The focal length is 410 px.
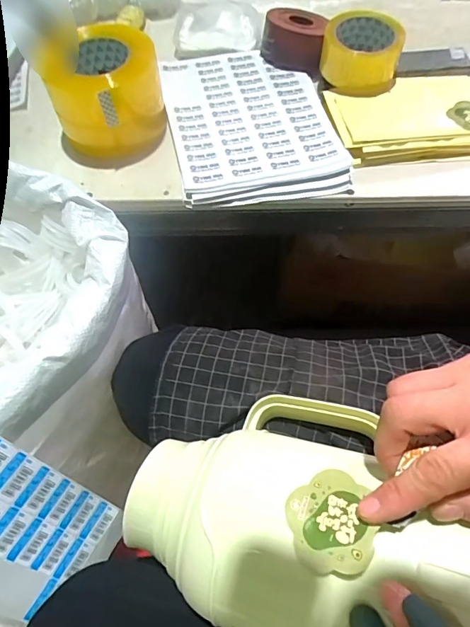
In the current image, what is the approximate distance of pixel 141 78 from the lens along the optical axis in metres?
0.524

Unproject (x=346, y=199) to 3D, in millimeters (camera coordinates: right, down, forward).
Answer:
(135, -138, 504)

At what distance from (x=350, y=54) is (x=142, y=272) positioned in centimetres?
66.7

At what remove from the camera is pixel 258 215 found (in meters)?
0.529

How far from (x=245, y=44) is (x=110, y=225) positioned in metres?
0.430

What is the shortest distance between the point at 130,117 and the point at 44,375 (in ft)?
1.216

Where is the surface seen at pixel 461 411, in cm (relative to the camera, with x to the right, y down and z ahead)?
(12.2, 5.3, 22.2)

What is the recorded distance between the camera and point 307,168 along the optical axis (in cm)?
50.3

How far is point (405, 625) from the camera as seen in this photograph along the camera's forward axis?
189 millimetres

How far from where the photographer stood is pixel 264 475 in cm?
27.3

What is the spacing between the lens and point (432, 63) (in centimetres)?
58.6

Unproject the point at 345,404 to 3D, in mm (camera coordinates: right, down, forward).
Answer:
(94, 77, 354)

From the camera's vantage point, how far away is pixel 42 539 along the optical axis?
1.174ft

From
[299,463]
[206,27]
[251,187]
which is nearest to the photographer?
[299,463]

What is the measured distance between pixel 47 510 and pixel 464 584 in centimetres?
31.7

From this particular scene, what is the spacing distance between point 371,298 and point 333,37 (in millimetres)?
516

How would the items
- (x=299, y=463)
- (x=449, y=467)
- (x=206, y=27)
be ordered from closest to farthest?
(x=449, y=467), (x=299, y=463), (x=206, y=27)

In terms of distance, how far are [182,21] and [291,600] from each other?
74.3cm

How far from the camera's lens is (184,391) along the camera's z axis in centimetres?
37.1

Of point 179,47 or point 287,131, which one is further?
point 179,47

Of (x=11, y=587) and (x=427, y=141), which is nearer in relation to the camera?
(x=11, y=587)

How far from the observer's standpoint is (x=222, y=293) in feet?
3.459

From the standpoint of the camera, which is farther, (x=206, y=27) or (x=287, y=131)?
(x=206, y=27)
